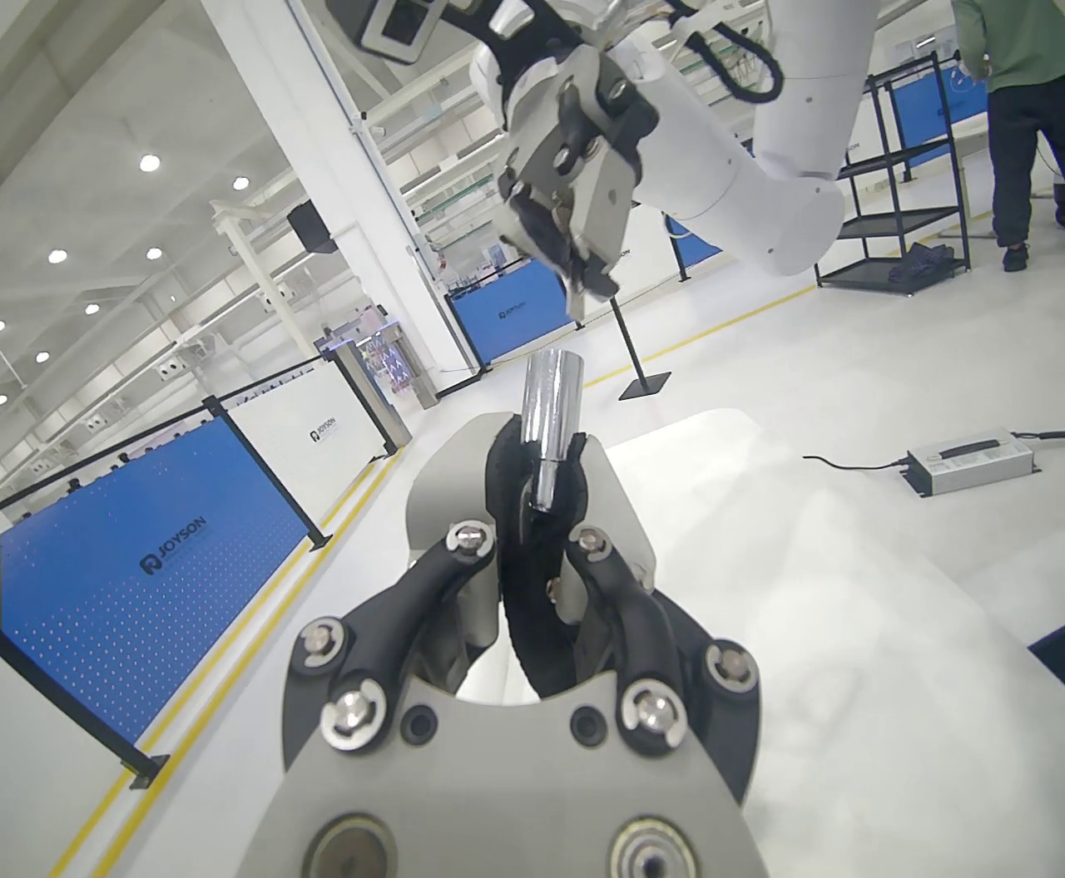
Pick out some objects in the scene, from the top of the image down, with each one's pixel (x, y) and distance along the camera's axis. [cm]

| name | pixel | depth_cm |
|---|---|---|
| black speaker | [305, 220] | 445.9 |
| blue barrier panel | [693, 250] | 469.6 |
| white barrier panel | [647, 259] | 478.3 |
| dark folded cloth | [920, 260] | 199.6 |
| black metal shelf cart | [869, 273] | 234.4 |
| blue barrier panel | [525, 304] | 510.8 |
| black stanchion post | [643, 386] | 250.6 |
| white barrier panel | [311, 430] | 317.5 |
| blue barrier panel | [116, 589] | 161.8 |

